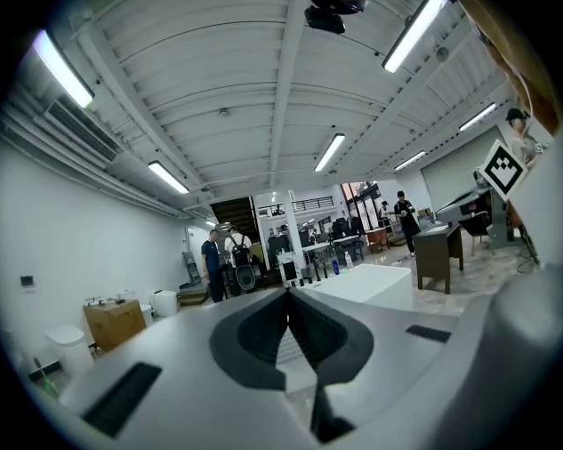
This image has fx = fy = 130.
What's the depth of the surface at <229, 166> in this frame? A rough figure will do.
251 cm

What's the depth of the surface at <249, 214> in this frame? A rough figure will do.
427 cm

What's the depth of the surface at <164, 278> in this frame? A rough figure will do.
259 cm

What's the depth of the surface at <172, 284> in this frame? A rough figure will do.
283 cm

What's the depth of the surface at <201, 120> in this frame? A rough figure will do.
134 cm

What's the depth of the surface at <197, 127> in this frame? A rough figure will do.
142 cm

